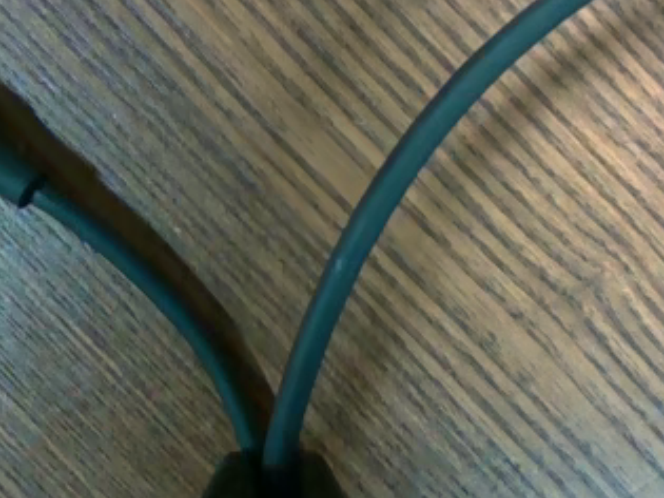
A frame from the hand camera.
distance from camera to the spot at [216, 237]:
0.10 m
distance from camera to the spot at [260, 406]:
0.10 m
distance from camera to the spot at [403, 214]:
0.10 m
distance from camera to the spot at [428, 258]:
0.10 m
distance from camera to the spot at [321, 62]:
0.10 m
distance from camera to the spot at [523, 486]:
0.10 m
